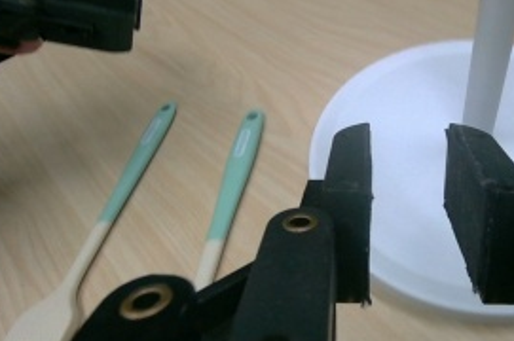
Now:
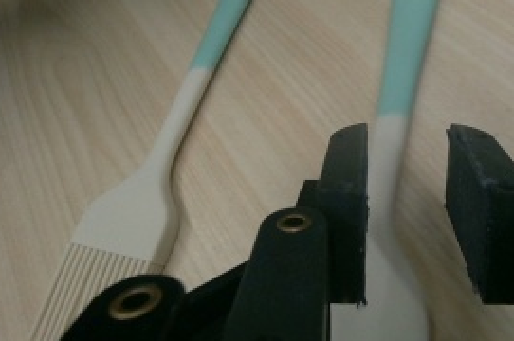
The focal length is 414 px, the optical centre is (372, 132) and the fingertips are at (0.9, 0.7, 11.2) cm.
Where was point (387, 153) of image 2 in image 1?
[209, 263]
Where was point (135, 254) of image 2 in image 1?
out of view
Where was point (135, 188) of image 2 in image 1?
[51, 302]
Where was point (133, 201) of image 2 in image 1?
[49, 311]
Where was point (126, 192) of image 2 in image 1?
[44, 306]
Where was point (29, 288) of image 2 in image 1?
out of view
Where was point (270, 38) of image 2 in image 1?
[151, 199]
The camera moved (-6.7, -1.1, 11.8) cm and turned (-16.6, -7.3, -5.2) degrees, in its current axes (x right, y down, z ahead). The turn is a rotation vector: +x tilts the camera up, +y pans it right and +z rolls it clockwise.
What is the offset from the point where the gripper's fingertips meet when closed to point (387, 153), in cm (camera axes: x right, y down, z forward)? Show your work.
In image 1: (209, 263)
Lens distortion: small
Without the rotation = (209, 263) rotated by (16.6, 7.3, 5.2) degrees = (268, 125)
Shift in x = 268 - 387 = -119 px
Pixels from centre = 268 - 372 = -104 px
Depth = (focal length * move right - pixels from centre * move ahead) / shift = (414 * (-6.7) - (-104) * 11.8) / (-119) = (-2773.8 - (-1227.2)) / (-119) = -1546.6 / (-119) = 13.0 cm
Right of the camera = (x - centre x) * depth / focal length = (387 - 372) * 13.0 / 414 = 0.5 cm
Down from the camera = (y - centre y) * depth / focal length = (153 - 132) * 13.0 / 414 = 0.7 cm
From the fingertips = (right, down, depth) - fingertips = (0.5, 0.7, 13.0) - (0.9, 0.7, 11.2) = (-0.4, 0.0, 1.8) cm
Between the fingers? no
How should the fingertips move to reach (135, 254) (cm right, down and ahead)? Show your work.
In image 1: out of view, so can't triangulate
Depth by eye ~ 12.3 cm
Right of the camera = (x - centre x) * depth / focal length = (135 - 372) * 12.3 / 414 = -7.0 cm
Down from the camera = (y - centre y) * depth / focal length = (254 - 132) * 12.3 / 414 = 3.6 cm
From the fingertips = (right, down, depth) - fingertips = (-7.0, 3.6, 12.3) - (0.9, 0.7, 11.2) = (-7.9, 2.9, 1.1) cm
Between the fingers? no
